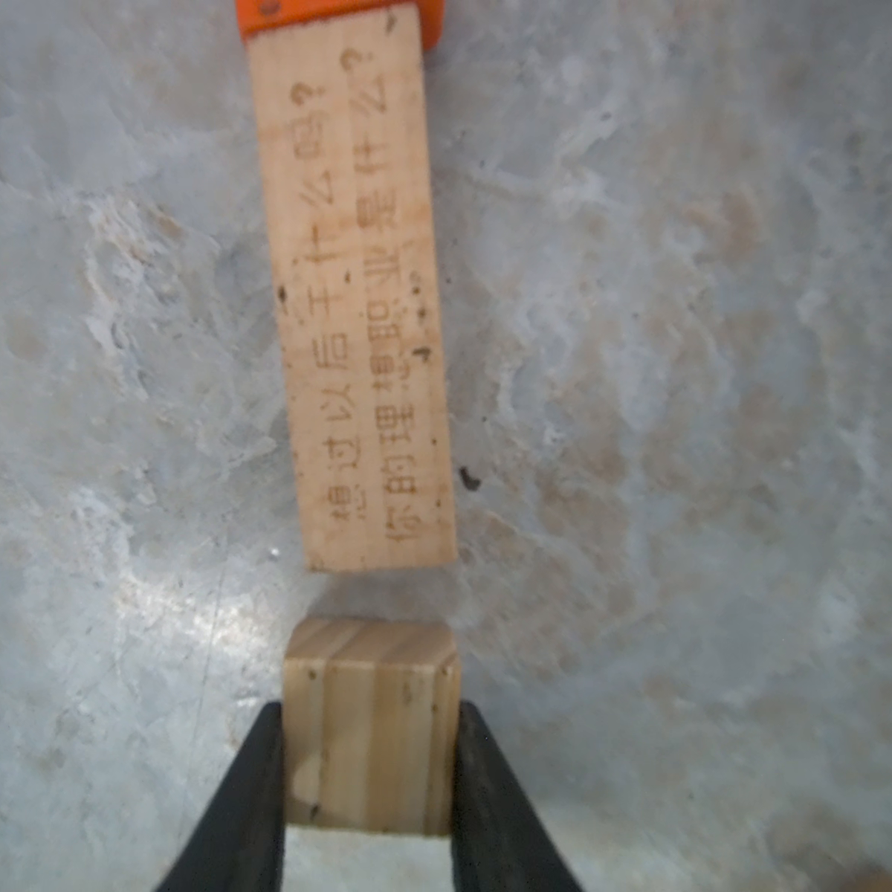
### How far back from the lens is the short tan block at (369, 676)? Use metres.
roughly 0.083 metres

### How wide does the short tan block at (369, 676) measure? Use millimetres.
roughly 29 millimetres

